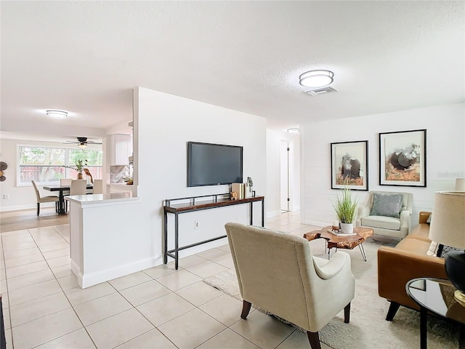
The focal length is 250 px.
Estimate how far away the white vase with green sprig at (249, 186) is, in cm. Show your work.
Edge pixels: (248, 176), (249, 197)
Real size ≈ 38.8 cm
Size in the image = √((249 - 248)² + (197 - 176)²) = 21 px
Distance = focal length · real size / size in the image = 250 · 38.8 / 21 = 461.9 cm
